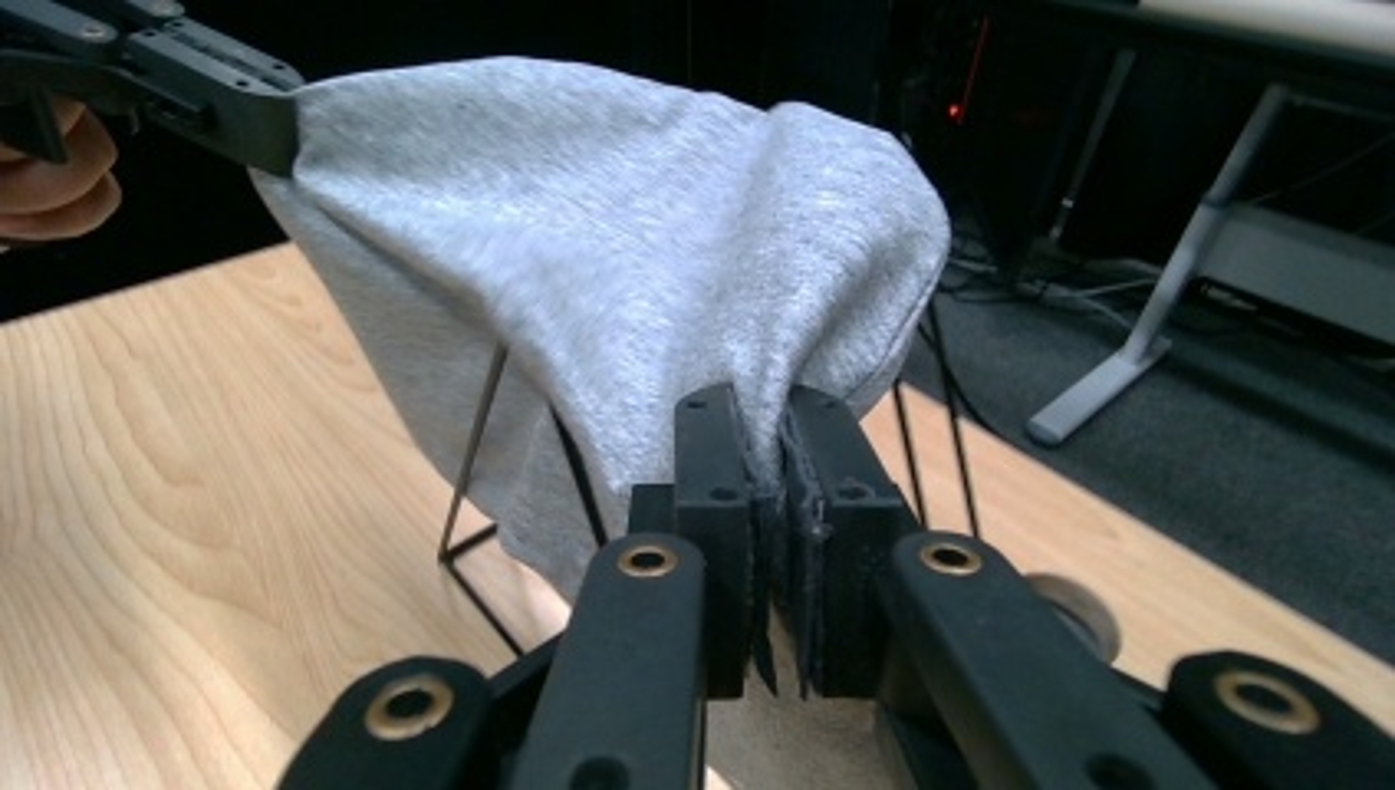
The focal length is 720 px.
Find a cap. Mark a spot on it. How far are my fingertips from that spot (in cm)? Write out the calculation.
Where the fingertips would meet: at (752, 436), depth ≈ 11.2 cm
Cap: at (626, 248), depth ≈ 17.8 cm
Forward = object depth - fingertip depth = 17.8 - 11.2 = 6.6 cm
Right of the fingertips ≈ -2.6 cm
Down from the fingertips ≈ -4.3 cm
Straight-line distance = √(forward² + right² + down²) = √(6.6² + (-2.6)² + (-4.3)²) = 8.3 cm
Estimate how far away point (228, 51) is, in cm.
19.5
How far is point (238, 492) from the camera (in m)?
0.352
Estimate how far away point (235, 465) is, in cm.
36.6
